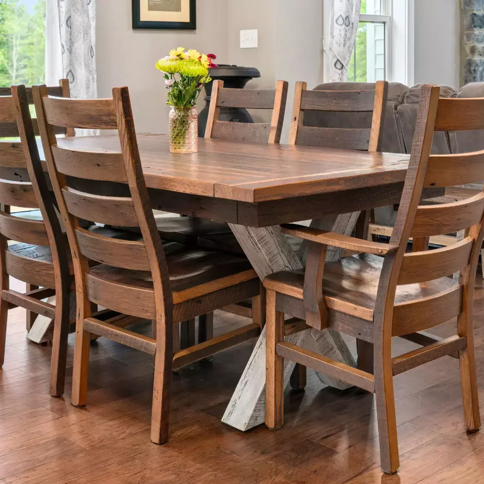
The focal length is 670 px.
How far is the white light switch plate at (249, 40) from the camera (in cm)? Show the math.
Opposite edges: (248, 29), (248, 48)
True size: about 15.1 cm
Size in the image = 48 - 29 = 19 px
Depth = focal length * true size / size in the image = 670 * 15.1 / 19 = 532.5 cm
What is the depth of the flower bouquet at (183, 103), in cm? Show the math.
Opposite edges: (195, 49), (171, 152)
True size: about 37.2 cm
Size in the image = sqrt((195 - 171)^2 + (152 - 49)^2) = 106 px
Depth = focal length * true size / size in the image = 670 * 37.2 / 106 = 235.1 cm
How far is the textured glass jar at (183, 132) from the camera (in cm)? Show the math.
Opposite edges: (183, 107), (183, 153)
True size: about 16.3 cm
Size in the image = 153 - 107 = 46 px
Depth = focal length * true size / size in the image = 670 * 16.3 / 46 = 237.4 cm
